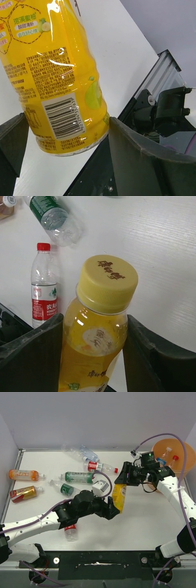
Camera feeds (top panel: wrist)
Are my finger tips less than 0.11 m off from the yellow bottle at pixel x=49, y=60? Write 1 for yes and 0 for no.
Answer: 1
